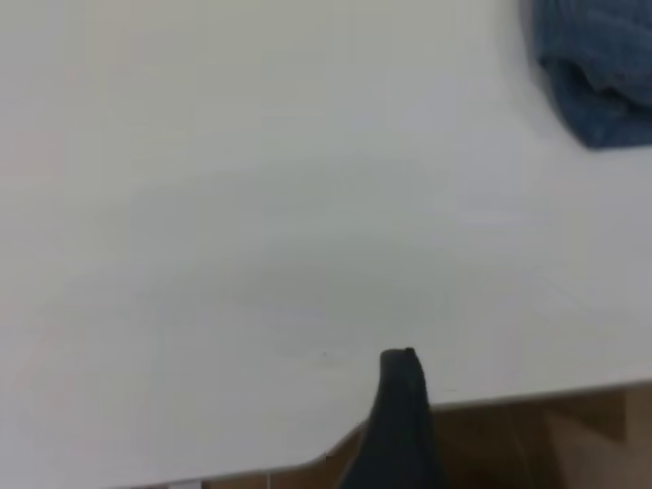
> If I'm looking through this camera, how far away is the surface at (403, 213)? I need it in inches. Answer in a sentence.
In camera coordinates, the surface at (403, 213) has a depth of 18.3in.
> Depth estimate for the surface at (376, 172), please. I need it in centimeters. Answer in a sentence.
Seen from the camera, the surface at (376, 172) lies at a depth of 48.4cm.
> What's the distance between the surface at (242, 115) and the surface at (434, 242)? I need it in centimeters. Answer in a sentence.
From the surface at (242, 115) to the surface at (434, 242) it is 18.9cm.
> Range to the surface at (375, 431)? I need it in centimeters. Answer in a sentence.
The surface at (375, 431) appears at a camera distance of 9.5cm.
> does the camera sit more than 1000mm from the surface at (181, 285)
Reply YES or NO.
NO
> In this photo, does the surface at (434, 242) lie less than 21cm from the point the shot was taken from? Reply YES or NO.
NO
